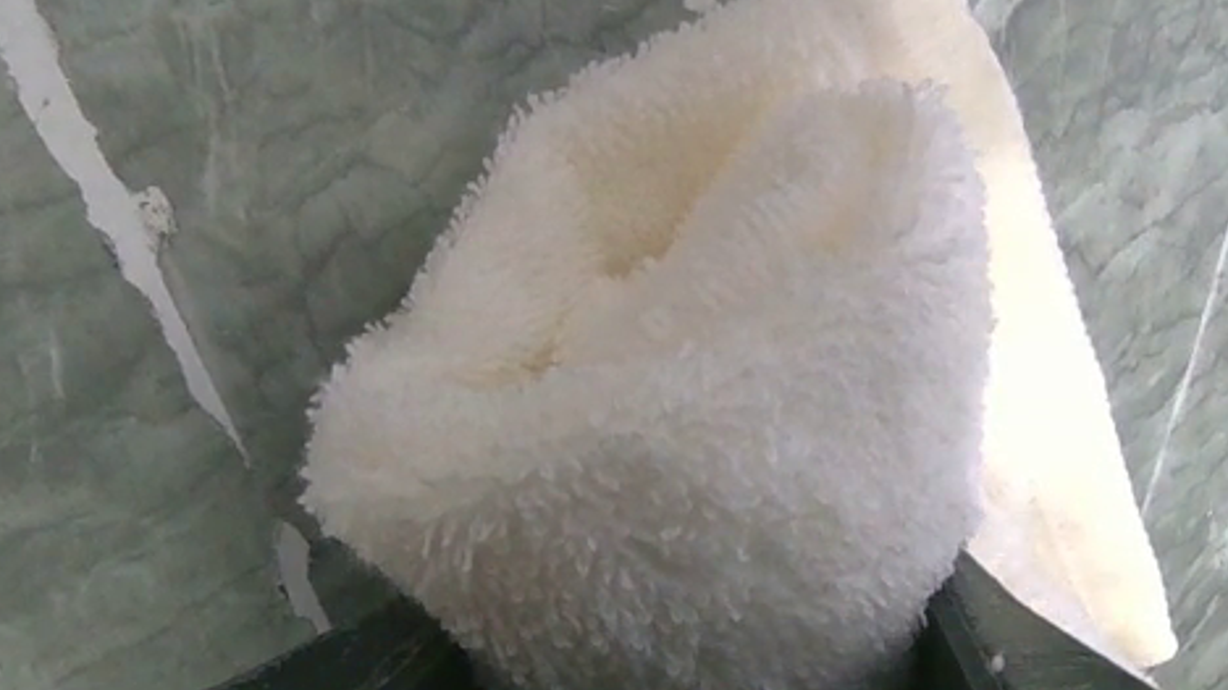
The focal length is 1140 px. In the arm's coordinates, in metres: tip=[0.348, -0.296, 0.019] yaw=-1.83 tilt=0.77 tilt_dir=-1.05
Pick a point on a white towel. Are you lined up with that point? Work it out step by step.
White towel: at (717, 373)
Spot straight below the gripper: (667, 482)
Gap right in the picture ≈ -0.023 m (measured in the arm's xy plane; from this camera angle, the point appears right of the landing spot)
Gap up in the picture ≈ 0.037 m
Picture right, in the arm's axes = (cos(yaw), sin(yaw)) = (cos(-1.83), sin(-1.83)) = (-0.256, -0.967)
Picture up, in the arm's axes = (-sin(yaw), cos(yaw)) = (0.967, -0.256)
Move = gap right × picture right + gap up × picture up = -0.023 × (-0.256, -0.967) + 0.037 × (0.967, -0.256) = (0.042, 0.013) m
New position = tip + move = (0.348, -0.296) + (0.042, 0.013) = (0.390, -0.283) m
Length of the move = √(0.042² + 0.013²) = 0.044 m
Lined up (within 0.02 m)? 0.044 ≥ 0.02, so no
